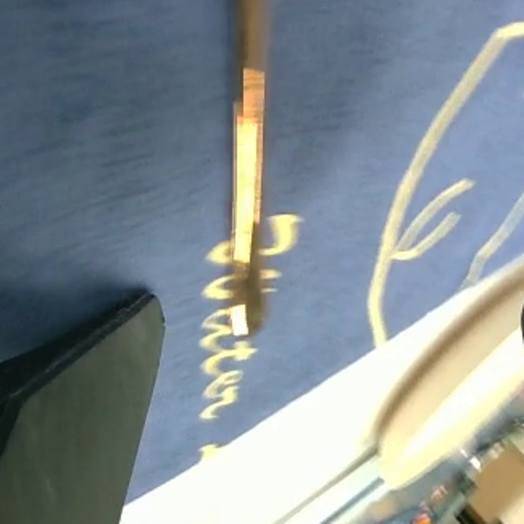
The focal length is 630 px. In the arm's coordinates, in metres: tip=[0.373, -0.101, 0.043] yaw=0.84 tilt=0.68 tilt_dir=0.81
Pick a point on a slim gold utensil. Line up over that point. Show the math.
Slim gold utensil: at (249, 115)
Spot straight below the gripper: (272, 239)
Gap right in the picture ≈ -0.002 m
Gap up in the picture ≈ 0.045 m
Picture right, in the arm's axes = (cos(yaw), sin(yaw)) = (cos(0.84), sin(0.84)) = (0.667, 0.745)
Picture up, in the arm's axes = (-sin(yaw), cos(yaw)) = (-0.745, 0.667)
Move = gap right * picture right + gap up * picture up = -0.002 * (0.667, 0.745) + 0.045 * (-0.745, 0.667) = (-0.035, 0.029) m
Goal = tip + move = (0.373, -0.101) + (-0.035, 0.029) = (0.338, -0.072) m
Length of the move = sqrt((-0.035)^2 + 0.029^2) = 0.045 m
Lined up before the move (within 0.02 m)? 0.045 >= 0.02, so no
